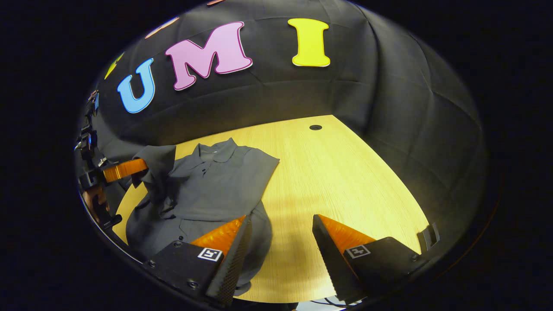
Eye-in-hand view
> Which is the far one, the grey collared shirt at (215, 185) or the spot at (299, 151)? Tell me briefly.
The more distant is the spot at (299, 151).
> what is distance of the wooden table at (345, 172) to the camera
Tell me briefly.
Close to 30.0 centimetres.
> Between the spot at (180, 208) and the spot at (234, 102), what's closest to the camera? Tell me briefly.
The spot at (180, 208) sits closer.
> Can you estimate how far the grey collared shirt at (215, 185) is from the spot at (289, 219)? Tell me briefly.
I get 22.7 centimetres.
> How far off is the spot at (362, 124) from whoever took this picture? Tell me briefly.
About 60.5 centimetres from the camera.
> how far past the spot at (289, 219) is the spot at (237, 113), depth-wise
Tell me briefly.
It's 35.9 centimetres farther away.
